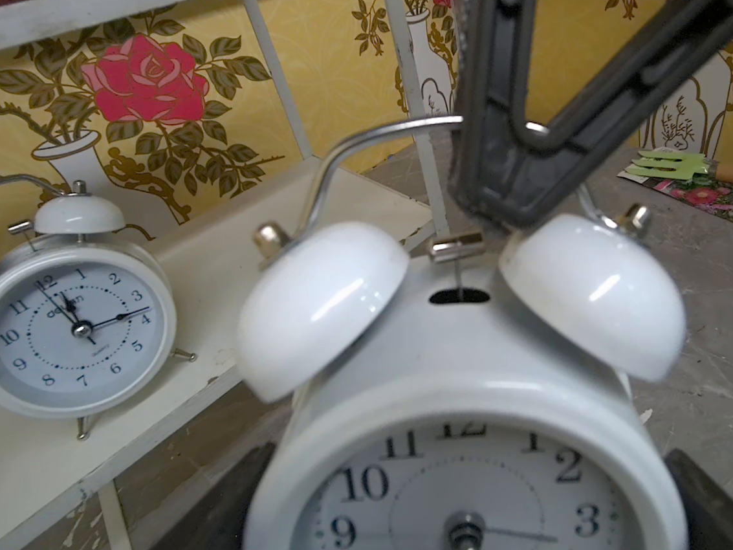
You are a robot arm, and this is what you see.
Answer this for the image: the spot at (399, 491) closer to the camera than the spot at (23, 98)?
Yes.
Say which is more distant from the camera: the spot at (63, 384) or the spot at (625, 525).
The spot at (63, 384).
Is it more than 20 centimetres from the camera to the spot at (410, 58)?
Yes.
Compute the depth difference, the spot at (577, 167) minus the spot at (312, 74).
-64.9 centimetres.
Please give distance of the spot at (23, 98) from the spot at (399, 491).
65.2 centimetres.
